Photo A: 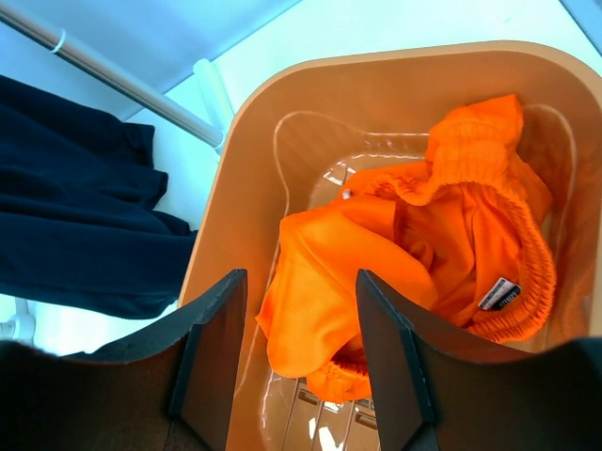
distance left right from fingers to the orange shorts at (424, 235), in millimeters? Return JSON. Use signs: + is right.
{"right_mm": 114}
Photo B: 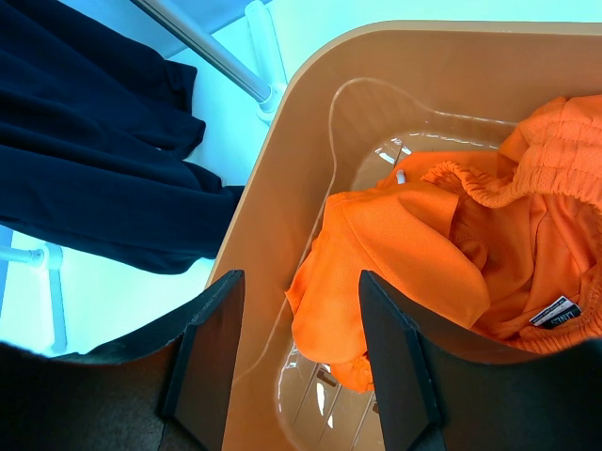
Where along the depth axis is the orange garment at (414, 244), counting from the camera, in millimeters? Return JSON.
{"value_mm": 262}
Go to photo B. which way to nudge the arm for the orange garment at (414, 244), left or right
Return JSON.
{"value": "right"}
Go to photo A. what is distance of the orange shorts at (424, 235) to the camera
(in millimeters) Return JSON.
{"value_mm": 345}
